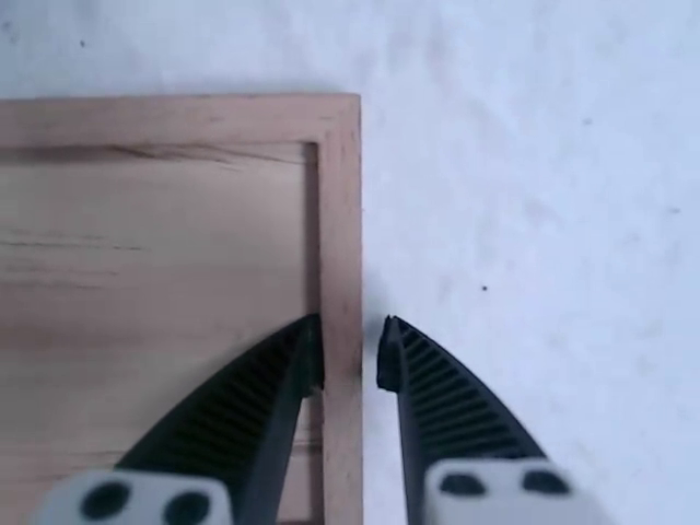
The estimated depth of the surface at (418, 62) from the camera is 121 mm.
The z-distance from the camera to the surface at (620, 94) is 126 mm.
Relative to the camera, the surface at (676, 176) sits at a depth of 130 mm.
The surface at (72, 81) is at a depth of 115 mm.
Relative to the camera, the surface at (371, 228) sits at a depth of 129 mm.
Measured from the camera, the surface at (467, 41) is 120 mm away.
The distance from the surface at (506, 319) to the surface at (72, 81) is 124 mm.
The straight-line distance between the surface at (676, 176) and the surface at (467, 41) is 66 mm.
